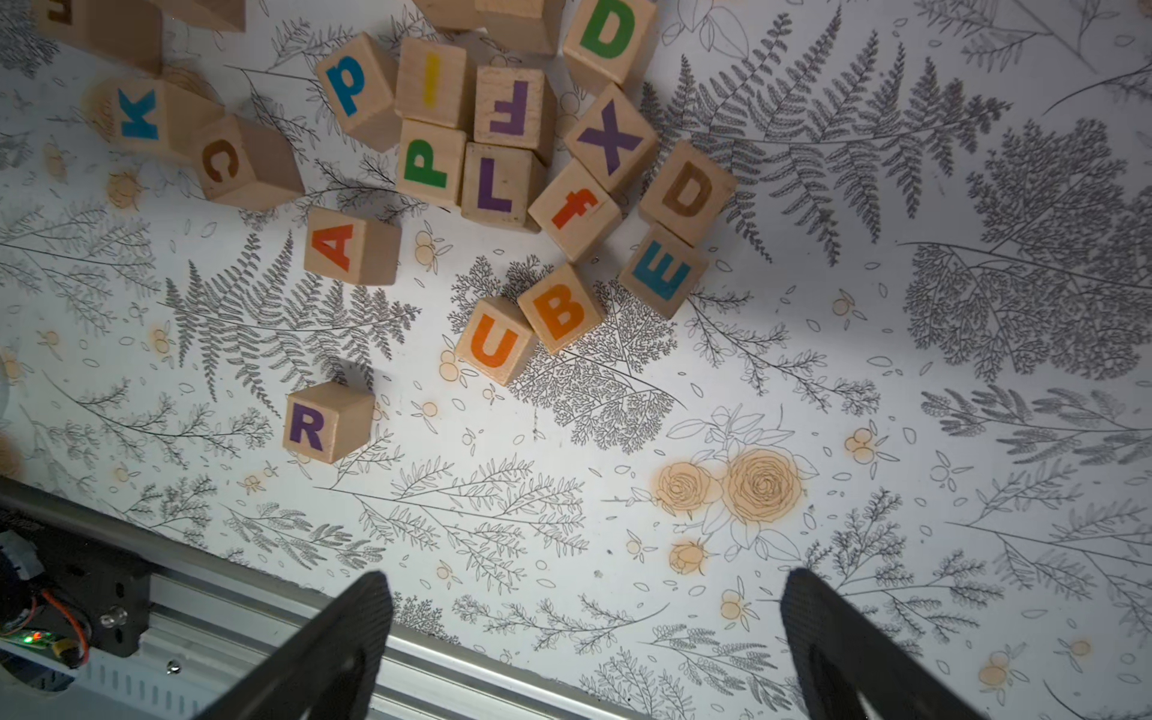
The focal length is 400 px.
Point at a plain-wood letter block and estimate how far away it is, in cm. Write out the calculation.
Location: (330, 411)
Edge pixels: (323, 461), (333, 381)
Size in pixels = √((333 - 323)² + (461 - 381)²) = 81 px
Actual size ≈ 4.2 cm
Distance = focal length · actual size / size in pixels = 400 · 4.2 / 81 = 20.7 cm
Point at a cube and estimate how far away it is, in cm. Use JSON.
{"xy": [614, 141], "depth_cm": 16.8}
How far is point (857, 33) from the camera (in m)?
0.176
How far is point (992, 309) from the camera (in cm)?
18.7
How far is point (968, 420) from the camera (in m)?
0.196
